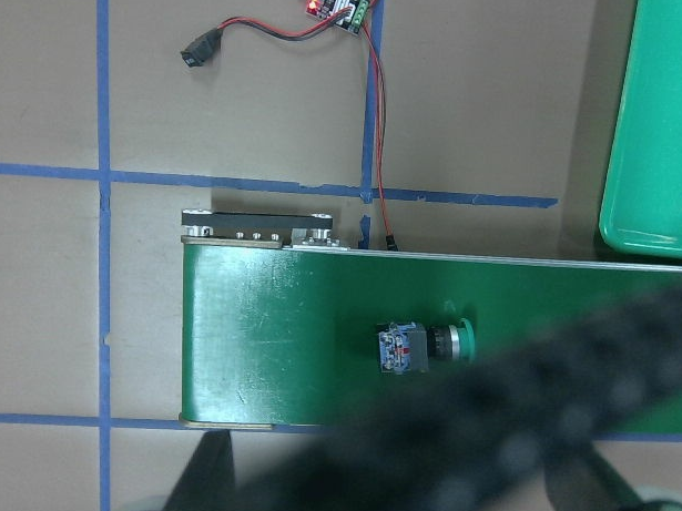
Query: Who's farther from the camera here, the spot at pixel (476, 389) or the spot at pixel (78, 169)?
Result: spot at pixel (78, 169)
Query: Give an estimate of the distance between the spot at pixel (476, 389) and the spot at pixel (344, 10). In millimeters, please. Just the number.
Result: 355
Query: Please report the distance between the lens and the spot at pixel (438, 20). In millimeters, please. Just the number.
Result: 463
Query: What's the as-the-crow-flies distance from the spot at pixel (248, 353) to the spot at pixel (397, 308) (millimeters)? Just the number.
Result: 127
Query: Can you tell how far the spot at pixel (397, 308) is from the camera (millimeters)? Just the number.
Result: 423
